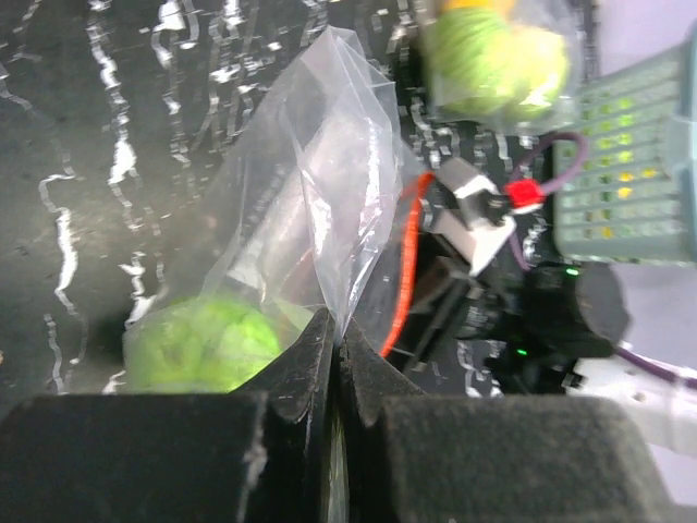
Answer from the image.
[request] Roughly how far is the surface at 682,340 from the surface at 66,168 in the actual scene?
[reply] 831 millimetres
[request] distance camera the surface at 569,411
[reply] 33 millimetres
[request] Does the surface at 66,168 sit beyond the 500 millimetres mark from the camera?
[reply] no
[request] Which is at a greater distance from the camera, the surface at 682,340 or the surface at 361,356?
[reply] the surface at 682,340
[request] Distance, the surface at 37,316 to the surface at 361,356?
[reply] 233 millimetres
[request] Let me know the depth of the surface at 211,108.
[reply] 308 millimetres
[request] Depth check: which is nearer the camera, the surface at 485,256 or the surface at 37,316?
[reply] the surface at 37,316
